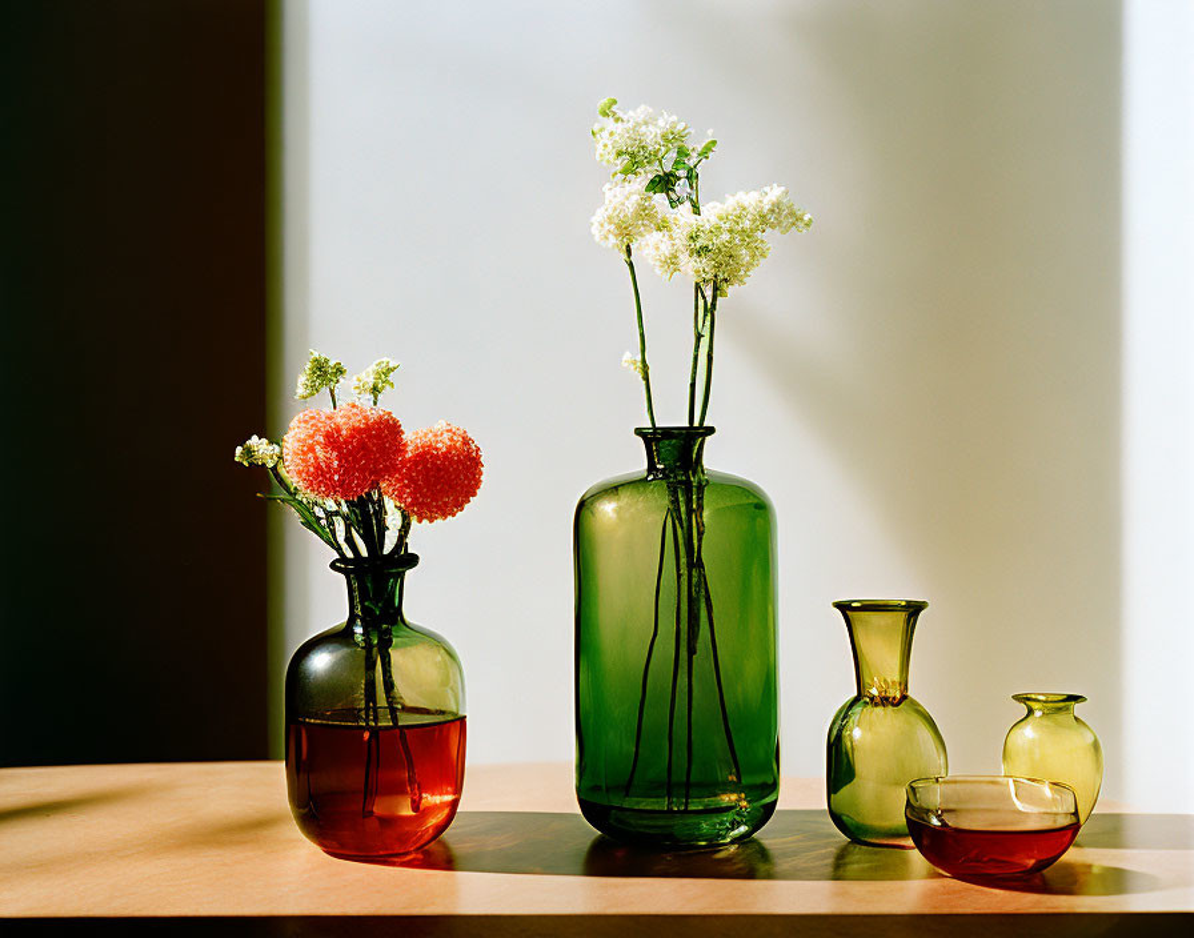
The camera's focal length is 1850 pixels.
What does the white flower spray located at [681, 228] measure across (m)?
0.14m
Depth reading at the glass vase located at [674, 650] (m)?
1.35m
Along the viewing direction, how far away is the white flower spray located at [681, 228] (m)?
1.32m
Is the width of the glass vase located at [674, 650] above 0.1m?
Yes
